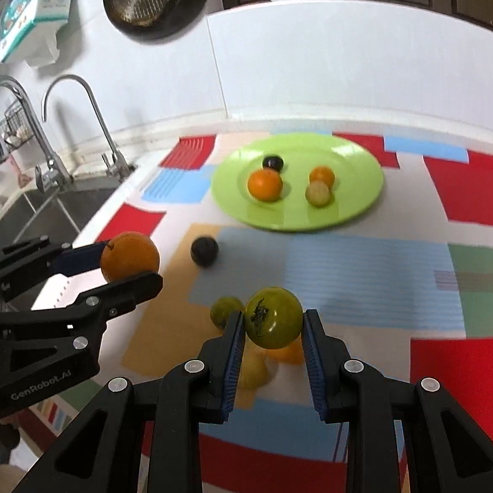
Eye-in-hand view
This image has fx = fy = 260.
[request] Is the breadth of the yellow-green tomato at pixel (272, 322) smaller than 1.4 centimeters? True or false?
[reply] false
